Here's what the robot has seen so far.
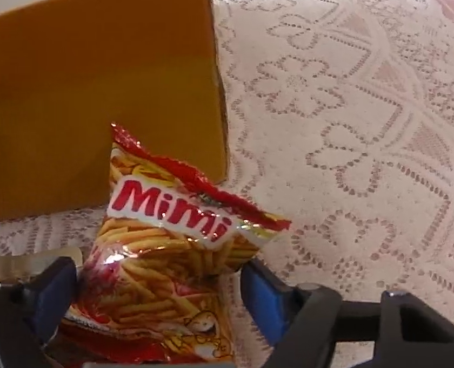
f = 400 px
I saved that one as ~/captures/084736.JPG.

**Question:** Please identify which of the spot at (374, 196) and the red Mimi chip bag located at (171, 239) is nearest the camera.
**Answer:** The red Mimi chip bag located at (171, 239)

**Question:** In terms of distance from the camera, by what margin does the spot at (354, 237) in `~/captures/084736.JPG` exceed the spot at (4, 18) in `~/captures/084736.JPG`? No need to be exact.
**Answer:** 7 centimetres

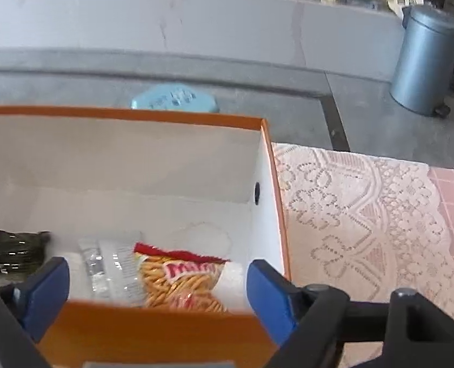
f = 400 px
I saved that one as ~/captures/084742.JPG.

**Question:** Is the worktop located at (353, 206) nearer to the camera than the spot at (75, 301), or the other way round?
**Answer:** The spot at (75, 301)

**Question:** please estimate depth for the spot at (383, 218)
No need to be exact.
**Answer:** 45 centimetres

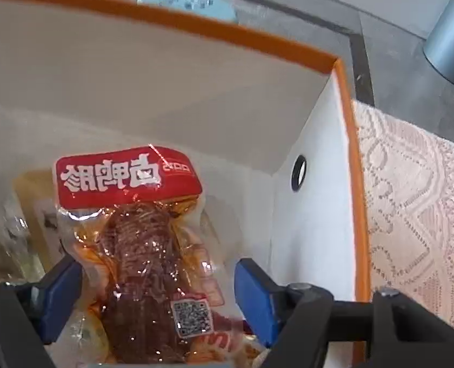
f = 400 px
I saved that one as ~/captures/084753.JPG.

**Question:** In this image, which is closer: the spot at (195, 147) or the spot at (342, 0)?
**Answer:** The spot at (195, 147)

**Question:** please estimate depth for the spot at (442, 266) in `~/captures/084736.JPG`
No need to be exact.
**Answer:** 17 centimetres

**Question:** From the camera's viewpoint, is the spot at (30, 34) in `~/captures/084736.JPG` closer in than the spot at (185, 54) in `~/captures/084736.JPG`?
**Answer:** Yes

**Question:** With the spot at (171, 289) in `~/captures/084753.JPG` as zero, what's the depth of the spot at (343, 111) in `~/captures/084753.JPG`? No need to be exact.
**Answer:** 7 centimetres

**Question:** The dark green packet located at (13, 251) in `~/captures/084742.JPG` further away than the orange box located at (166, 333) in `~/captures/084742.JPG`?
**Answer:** Yes

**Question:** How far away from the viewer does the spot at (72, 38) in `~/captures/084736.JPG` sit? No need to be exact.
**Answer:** 13 centimetres

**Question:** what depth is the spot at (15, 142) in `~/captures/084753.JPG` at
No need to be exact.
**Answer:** 26 centimetres

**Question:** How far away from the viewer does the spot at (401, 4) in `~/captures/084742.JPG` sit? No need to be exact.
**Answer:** 143 centimetres

